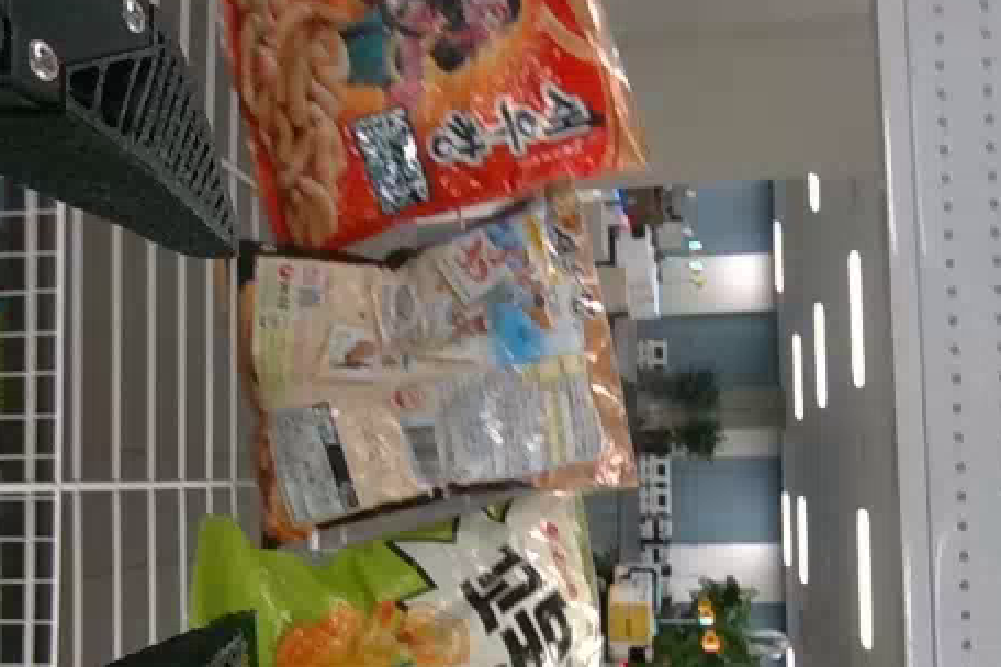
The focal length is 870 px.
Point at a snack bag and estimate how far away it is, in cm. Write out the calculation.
Pixel: (437, 75)
Opposite edges: (241, 98), (602, 15)
Size in pixels = sqrt((602 - 241)^2 + (98 - 15)^2) = 370 px
Real size ≈ 19.7 cm
Distance = focal length * real size / size in pixels = 870 * 19.7 / 370 = 46.3 cm
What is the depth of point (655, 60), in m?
1.660
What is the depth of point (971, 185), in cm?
47.4
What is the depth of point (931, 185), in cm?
47.7
